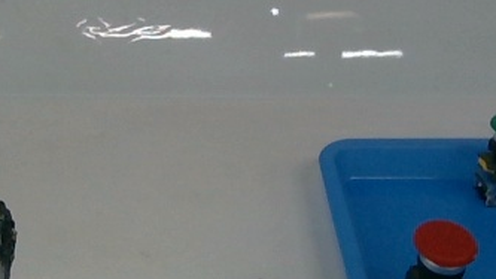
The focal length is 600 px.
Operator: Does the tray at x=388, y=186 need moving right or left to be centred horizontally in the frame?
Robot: left
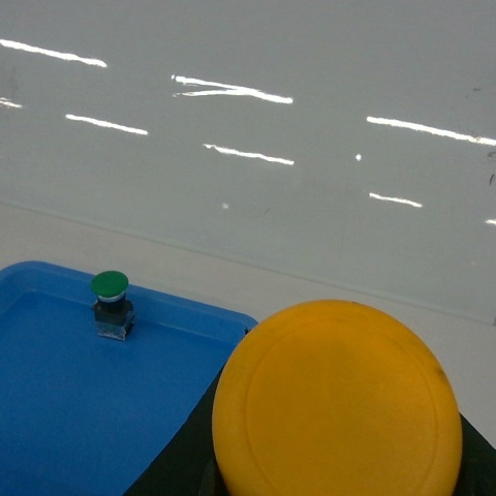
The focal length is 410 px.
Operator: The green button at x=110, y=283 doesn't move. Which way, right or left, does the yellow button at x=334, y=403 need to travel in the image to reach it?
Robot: left
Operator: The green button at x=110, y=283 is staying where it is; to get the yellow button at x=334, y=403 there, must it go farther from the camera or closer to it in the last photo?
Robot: farther
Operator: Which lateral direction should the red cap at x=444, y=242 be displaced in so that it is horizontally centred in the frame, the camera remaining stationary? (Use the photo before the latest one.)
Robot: left
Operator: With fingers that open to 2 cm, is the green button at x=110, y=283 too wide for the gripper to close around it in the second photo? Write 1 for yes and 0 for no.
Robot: 1
